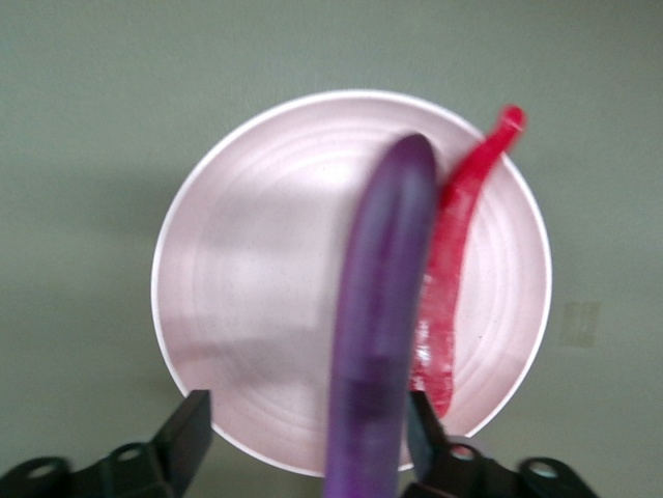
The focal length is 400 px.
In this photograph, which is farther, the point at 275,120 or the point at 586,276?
the point at 586,276

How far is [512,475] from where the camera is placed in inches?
4.20

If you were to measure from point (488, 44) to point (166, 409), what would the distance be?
26.1 cm

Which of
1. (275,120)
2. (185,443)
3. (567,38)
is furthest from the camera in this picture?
(567,38)

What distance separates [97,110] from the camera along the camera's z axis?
192 millimetres

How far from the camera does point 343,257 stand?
0.208 metres

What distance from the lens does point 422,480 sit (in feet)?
0.308

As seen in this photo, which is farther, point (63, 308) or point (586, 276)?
point (586, 276)

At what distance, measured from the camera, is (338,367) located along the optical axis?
197mm

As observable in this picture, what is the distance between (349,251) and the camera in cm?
20.0

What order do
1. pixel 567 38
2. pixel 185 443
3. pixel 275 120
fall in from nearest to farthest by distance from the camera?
pixel 185 443 → pixel 275 120 → pixel 567 38

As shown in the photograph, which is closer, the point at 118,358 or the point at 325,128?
the point at 325,128

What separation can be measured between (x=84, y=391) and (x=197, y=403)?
0.394 feet

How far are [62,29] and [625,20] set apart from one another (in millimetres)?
278

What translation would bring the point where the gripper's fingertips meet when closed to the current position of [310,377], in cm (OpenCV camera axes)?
(-0.3, 0.6, 5.8)

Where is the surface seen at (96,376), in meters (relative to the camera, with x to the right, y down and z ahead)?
(-0.130, 0.067, 0.218)

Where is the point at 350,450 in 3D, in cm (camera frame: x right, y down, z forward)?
(0.7, 9.3, 18.8)

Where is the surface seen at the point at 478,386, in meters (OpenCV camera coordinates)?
(0.079, 0.073, 0.219)

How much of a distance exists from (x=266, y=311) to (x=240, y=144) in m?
0.086

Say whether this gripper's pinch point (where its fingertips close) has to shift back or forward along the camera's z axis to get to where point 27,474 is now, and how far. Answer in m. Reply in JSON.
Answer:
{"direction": "back", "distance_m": 0.067}

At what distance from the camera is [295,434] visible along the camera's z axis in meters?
0.219

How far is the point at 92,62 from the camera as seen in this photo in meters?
0.188

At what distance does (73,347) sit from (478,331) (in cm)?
21.9

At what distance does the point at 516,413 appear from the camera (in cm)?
24.3

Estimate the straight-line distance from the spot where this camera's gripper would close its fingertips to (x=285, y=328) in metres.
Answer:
0.059

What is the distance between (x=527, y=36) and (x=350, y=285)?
0.511 feet

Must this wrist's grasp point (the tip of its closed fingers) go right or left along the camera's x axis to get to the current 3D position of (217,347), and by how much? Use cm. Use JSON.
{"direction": "left", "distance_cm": 5.1}
